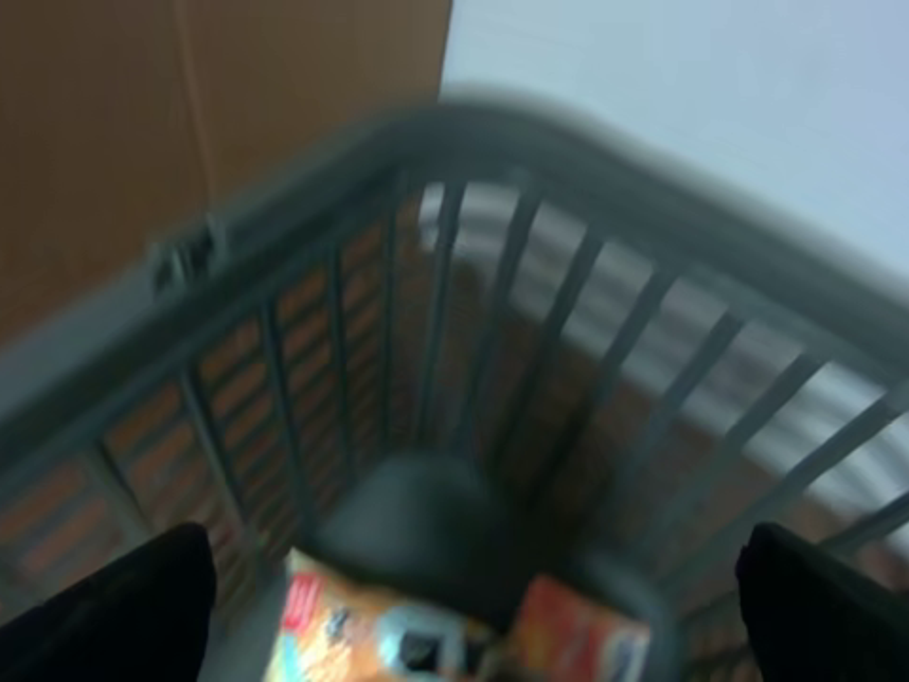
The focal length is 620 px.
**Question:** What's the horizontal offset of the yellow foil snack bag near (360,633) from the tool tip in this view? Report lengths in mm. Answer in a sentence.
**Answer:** The side-to-side move that centers the gripper on the yellow foil snack bag near (360,633) is 56 millimetres to the left.

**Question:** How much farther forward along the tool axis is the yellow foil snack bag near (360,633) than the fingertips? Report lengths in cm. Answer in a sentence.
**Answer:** The remaining forward travel before the fingers are even with the yellow foil snack bag near (360,633) is 14.1 centimetres.

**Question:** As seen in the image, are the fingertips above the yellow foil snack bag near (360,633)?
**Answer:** Yes.

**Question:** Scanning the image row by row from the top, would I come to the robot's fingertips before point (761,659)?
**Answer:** Yes.

